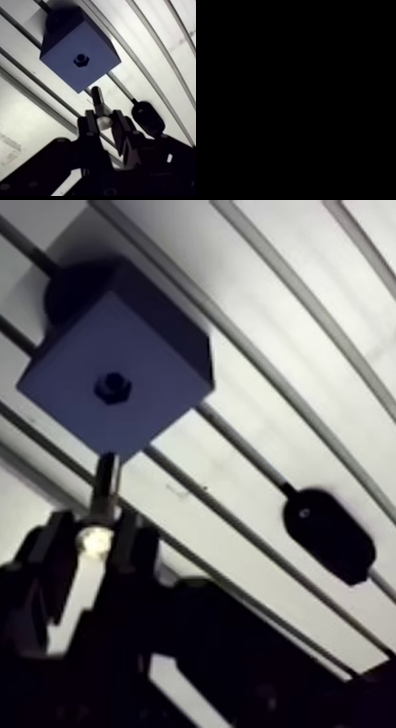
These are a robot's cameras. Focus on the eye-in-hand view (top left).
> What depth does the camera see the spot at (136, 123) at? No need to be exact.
approx. 45 cm
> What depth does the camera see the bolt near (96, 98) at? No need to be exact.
approx. 20 cm
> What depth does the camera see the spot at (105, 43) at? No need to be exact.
approx. 26 cm
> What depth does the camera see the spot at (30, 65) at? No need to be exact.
approx. 34 cm
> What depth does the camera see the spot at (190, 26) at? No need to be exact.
approx. 34 cm
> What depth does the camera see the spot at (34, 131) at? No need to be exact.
approx. 42 cm
